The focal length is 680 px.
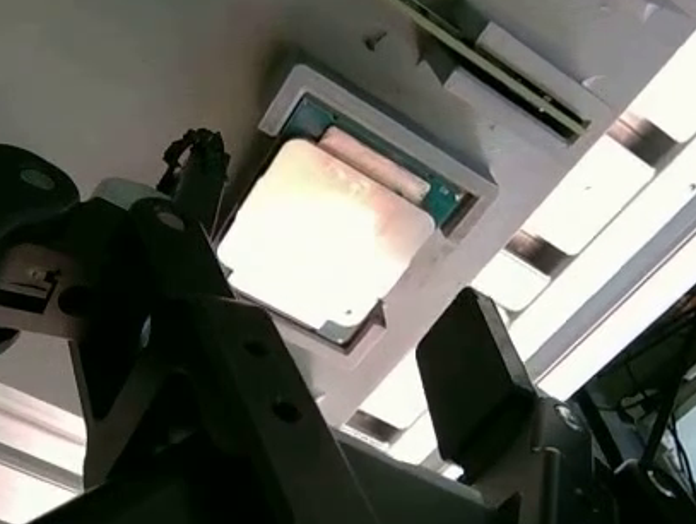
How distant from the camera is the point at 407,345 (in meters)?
0.202

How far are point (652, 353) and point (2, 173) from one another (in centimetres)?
125.4

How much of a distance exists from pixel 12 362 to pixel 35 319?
11.3 centimetres

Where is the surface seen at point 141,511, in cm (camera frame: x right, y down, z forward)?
(-2.1, 2.6, 6.7)

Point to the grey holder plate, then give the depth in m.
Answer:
[88, 17], 0.150 m

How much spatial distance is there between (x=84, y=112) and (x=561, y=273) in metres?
0.138

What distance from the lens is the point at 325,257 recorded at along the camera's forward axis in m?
0.168

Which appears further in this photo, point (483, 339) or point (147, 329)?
point (483, 339)

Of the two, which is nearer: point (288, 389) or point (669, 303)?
point (288, 389)

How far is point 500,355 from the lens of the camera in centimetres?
13.5

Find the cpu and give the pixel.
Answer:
[329,232]

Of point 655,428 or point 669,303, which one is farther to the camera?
point 655,428

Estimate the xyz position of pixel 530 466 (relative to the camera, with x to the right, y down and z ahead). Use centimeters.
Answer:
(2.8, 3.1, 10.5)

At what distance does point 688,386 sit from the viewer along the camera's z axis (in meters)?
1.181

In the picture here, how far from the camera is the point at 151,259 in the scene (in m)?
0.102

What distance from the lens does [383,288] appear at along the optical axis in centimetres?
17.3

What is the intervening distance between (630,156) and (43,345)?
0.566ft

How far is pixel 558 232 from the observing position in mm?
194

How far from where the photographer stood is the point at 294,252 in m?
0.166
